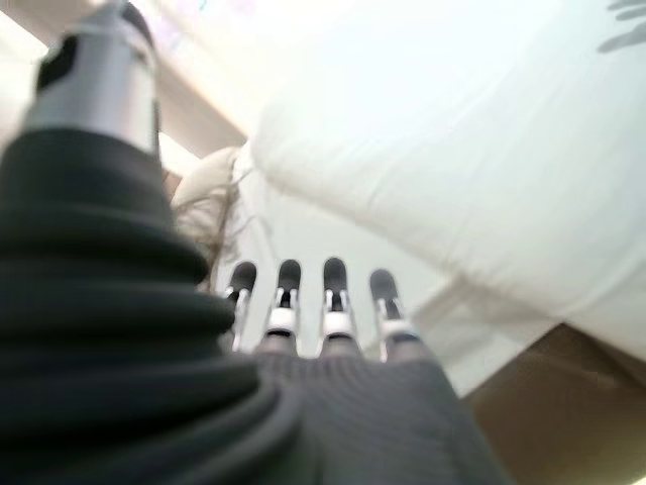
camera to the surface at [368, 87] distance pls
[A] 62mm [B] 131mm [C] 276mm [D] 582mm
-> D
So how far away from us is the surface at [548, 403] in this picture?
[A] 815mm [B] 177mm [C] 83mm [D] 380mm
-> D
Is the camera more than 600mm away from the surface at [494, 264]?
[A] Yes [B] No
-> B
From where this photo was taken, how far away is the surface at [233, 91]?
[A] 4539mm [B] 2843mm
-> B
So how far is the surface at [233, 91] from the surface at [553, 446]?
[A] 3140mm [B] 1440mm
-> A
How far is the surface at [349, 28] to the surface at [507, 165]?
[A] 206mm [B] 581mm [C] 346mm
-> B
What's the camera's distance to the surface at [507, 165]?
[A] 326mm [B] 559mm
-> A
